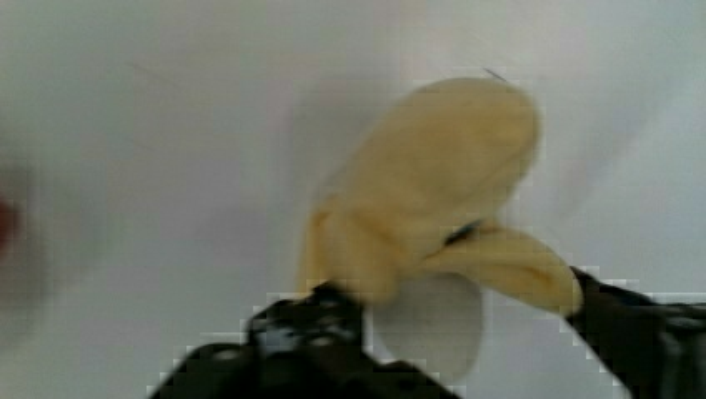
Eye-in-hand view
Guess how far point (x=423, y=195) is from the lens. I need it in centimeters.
about 15.3 cm
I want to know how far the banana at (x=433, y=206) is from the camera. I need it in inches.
about 6.0 in
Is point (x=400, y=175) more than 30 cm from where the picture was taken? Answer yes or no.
no
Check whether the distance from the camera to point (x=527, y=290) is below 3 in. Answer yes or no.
no
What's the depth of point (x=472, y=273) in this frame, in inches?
about 6.2 in
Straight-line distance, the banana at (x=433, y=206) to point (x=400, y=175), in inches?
about 0.5 in
